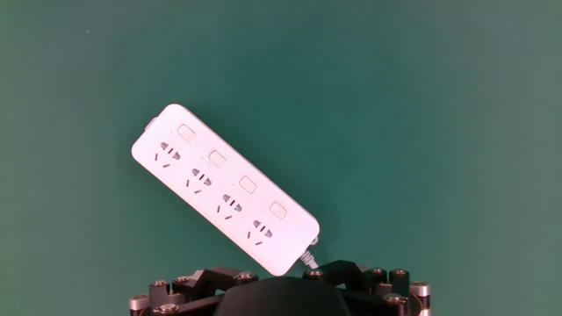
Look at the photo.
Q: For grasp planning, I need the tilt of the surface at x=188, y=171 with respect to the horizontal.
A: about 1°
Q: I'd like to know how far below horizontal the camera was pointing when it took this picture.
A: about 89°
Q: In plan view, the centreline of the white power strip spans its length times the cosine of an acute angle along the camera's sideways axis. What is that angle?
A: about 41°
